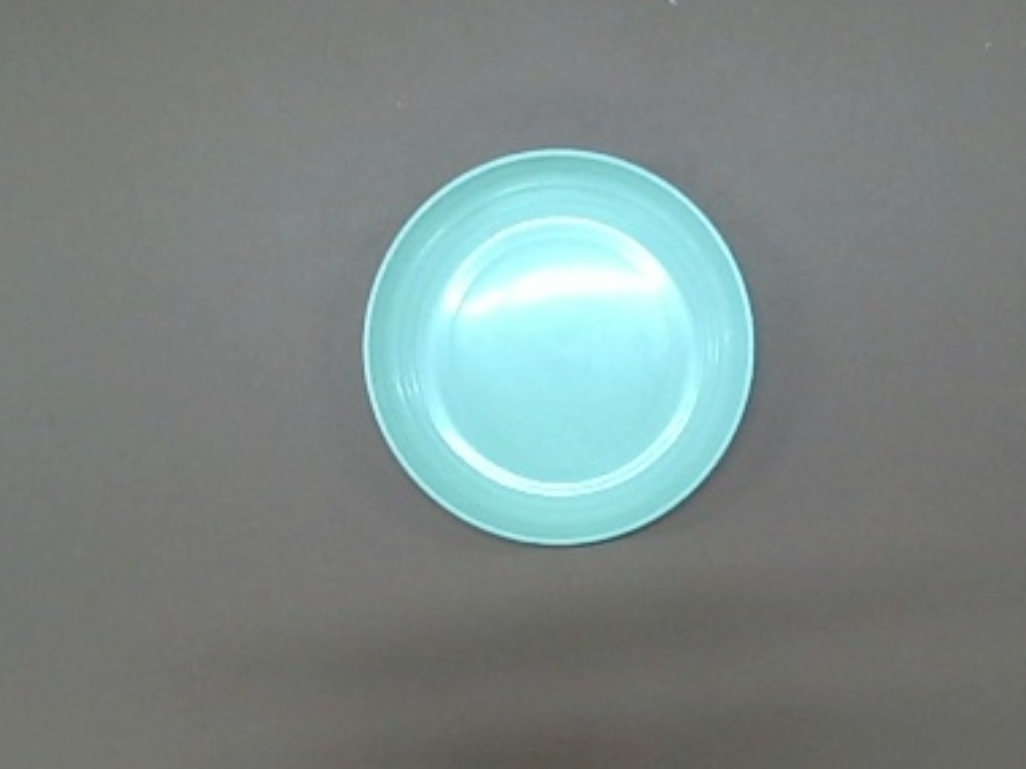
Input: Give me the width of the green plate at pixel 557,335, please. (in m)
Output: 0.195 metres.
